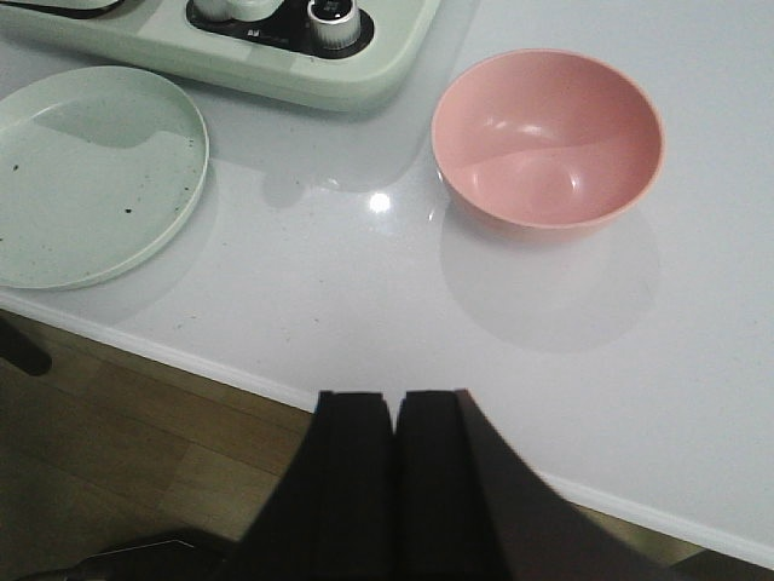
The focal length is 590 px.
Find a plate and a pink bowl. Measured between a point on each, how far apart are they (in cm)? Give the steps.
Plate: at (105, 144), depth: about 43.5 cm
Pink bowl: at (547, 138), depth: about 39.9 cm
Difference in the image plane: about 31.0 cm
Depth difference = 43.5 - 39.9 = 3.6 cm
Straight-line distance = sqrt(difference in the image plane^2 + depth difference^2) = sqrt(31.0^2 + 3.6^2) = 31.2 cm
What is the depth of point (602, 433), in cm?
32.8
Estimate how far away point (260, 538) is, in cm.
7.4
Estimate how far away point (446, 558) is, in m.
0.073
